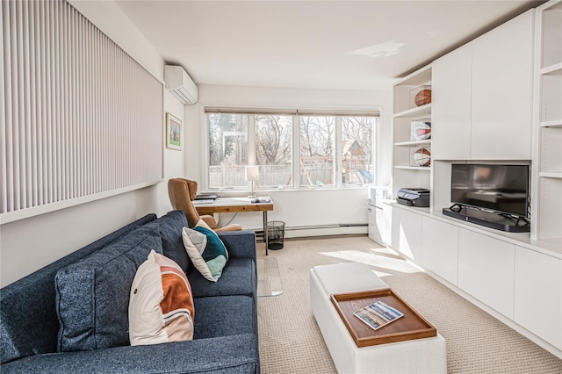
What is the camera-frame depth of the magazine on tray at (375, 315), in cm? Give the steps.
Opposite edges: (353, 313), (404, 315)
Actual size across the line of sight ≈ 28.5 cm
Apparent size = √((404 - 353)² + (315 - 313)²) = 51 px
Focal length ≈ 300 px
Distance = focal length · actual size / apparent size = 300 · 28.5 / 51 = 167.6 cm
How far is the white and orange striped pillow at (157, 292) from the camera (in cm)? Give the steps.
Opposite edges: (152, 250), (152, 344)
Actual size across the line of sight ≈ 38.6 cm
Apparent size = 344 - 250 = 94 px
Distance = focal length · actual size / apparent size = 300 · 38.6 / 94 = 123.2 cm
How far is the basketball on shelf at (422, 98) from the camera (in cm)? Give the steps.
Opposite edges: (422, 89), (422, 105)
Actual size across the line of sight ≈ 18.9 cm
Apparent size = 105 - 89 = 16 px
Distance = focal length · actual size / apparent size = 300 · 18.9 / 16 = 354.4 cm
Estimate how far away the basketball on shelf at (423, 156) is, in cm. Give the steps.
Opposite edges: (422, 147), (422, 166)
Actual size across the line of sight ≈ 23.3 cm
Apparent size = 166 - 147 = 19 px
Distance = focal length · actual size / apparent size = 300 · 23.3 / 19 = 367.9 cm
